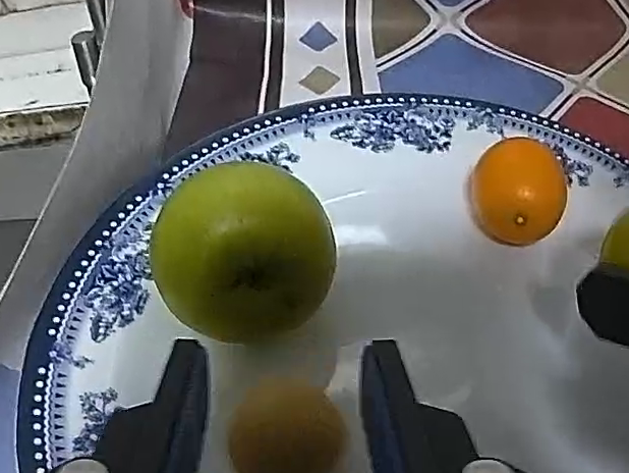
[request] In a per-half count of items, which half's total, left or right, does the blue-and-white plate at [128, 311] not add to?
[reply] right
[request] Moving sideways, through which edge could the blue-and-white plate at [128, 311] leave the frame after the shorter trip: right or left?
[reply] left
